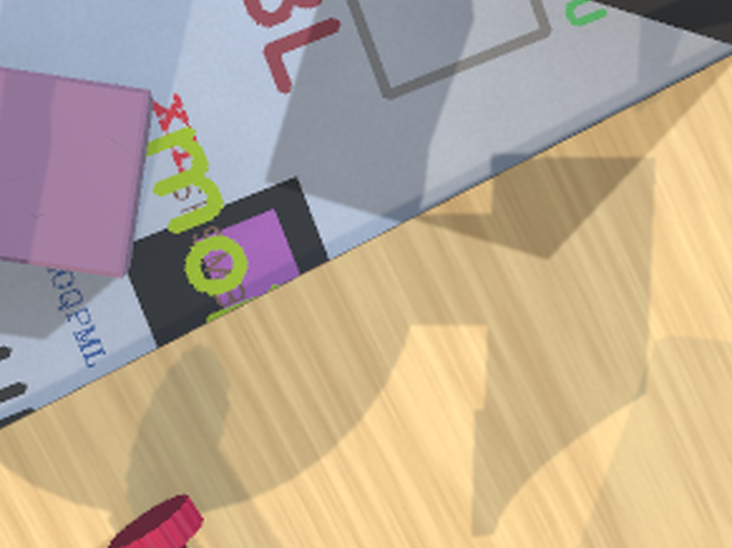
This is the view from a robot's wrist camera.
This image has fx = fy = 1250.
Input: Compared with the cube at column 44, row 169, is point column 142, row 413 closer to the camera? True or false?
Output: false
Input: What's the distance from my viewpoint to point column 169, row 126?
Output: 18.9 centimetres
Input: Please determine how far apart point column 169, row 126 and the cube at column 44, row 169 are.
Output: 3.1 centimetres
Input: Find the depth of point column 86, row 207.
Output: 16.3 centimetres
